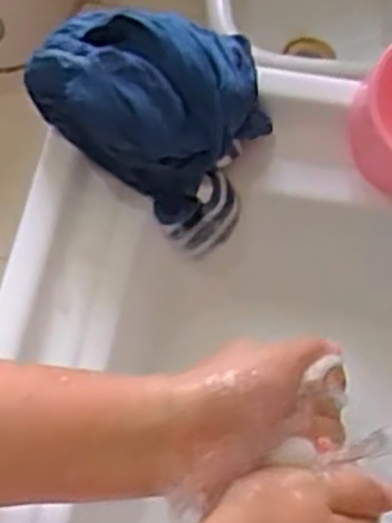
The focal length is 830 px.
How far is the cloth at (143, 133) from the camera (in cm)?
57.7
